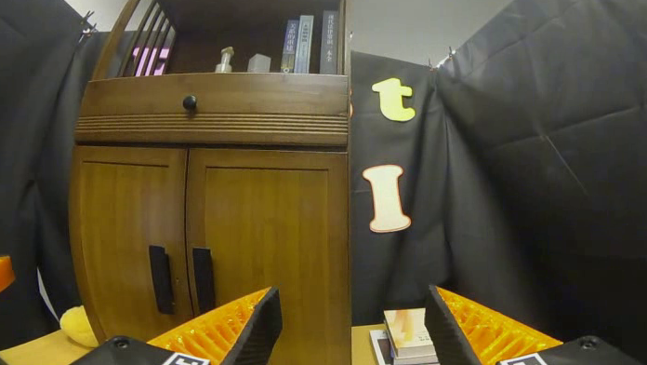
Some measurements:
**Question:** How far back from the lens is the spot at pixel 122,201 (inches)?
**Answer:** around 17.7 in

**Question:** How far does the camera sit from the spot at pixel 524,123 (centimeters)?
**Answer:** around 74.4 cm

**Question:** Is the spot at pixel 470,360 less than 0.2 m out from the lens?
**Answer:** yes

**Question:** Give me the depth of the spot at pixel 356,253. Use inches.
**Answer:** around 46.8 in

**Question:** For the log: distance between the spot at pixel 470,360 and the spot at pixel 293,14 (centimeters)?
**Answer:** around 97.9 cm

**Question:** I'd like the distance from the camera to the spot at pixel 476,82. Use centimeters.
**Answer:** around 101.9 cm

